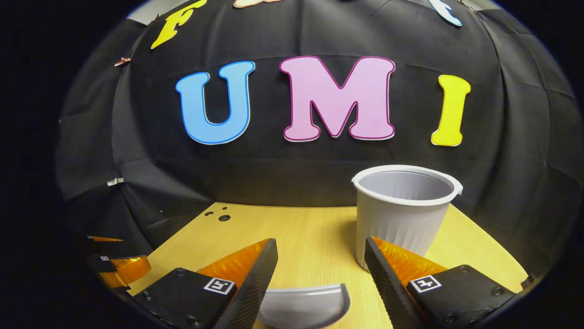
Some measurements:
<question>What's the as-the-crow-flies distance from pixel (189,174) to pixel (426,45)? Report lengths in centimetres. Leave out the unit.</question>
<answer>100.5</answer>
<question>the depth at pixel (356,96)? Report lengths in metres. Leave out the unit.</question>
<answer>0.436</answer>
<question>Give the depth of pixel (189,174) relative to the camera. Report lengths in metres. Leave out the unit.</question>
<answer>0.623</answer>
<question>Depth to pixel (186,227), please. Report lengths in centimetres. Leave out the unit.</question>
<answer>52.3</answer>
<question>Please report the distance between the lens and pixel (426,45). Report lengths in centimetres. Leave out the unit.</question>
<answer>32.5</answer>
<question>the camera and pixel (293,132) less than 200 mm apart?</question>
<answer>No.</answer>
